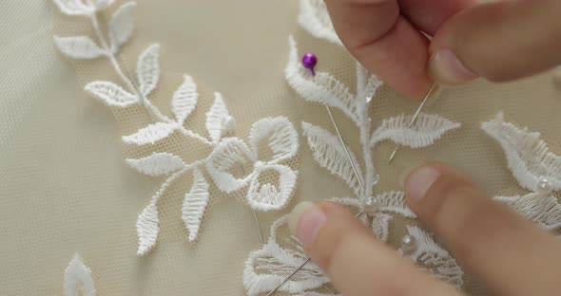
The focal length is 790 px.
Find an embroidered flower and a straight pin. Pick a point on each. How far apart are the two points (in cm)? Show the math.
Embroidered flower: pixel (259, 163), depth ≈ 21.1 cm
Straight pin: pixel (254, 212), depth ≈ 20.9 cm
Offset in the image plane ≈ 1.3 cm
Depth offset = 21.1 - 20.9 = 0.2 cm
Straight-line distance = √(offset in the image plane² + depth offset²) = √(1.3² + 0.2²) = 1.3 cm
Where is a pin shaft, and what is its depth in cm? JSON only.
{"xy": [414, 119], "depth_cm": 21.1}
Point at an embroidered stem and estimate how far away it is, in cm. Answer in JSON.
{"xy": [366, 151], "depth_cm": 21.1}
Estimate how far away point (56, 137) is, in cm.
21.4
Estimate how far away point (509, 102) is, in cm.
21.2
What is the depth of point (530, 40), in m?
0.160
